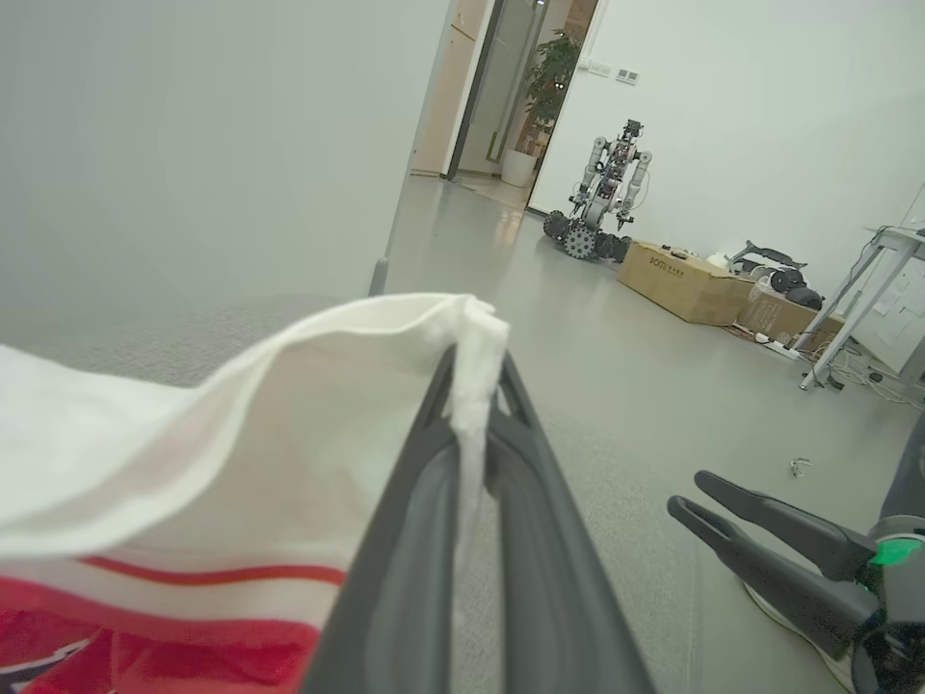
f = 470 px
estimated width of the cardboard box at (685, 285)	0.29 m
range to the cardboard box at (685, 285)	2.29 m
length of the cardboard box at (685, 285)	0.62 m
